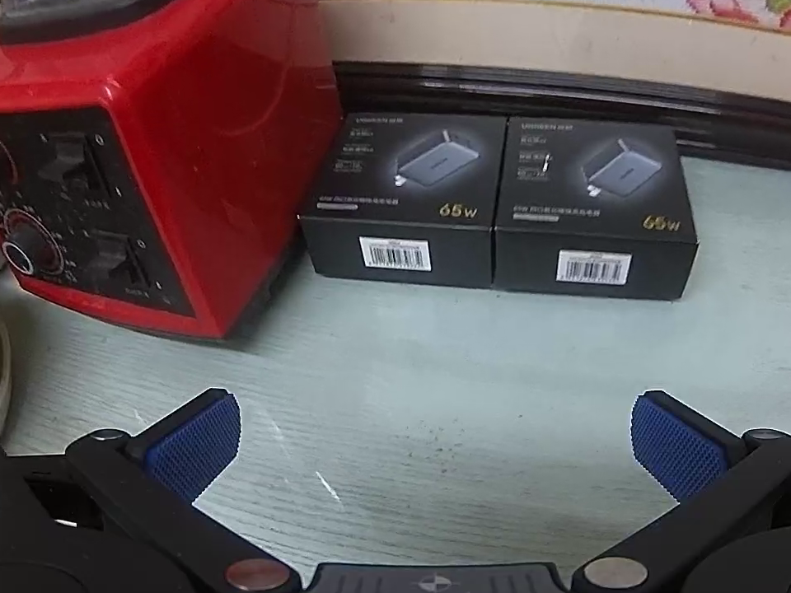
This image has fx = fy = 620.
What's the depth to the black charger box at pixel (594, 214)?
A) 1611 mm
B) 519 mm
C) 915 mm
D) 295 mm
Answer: D
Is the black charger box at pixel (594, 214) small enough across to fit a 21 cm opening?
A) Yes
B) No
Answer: A
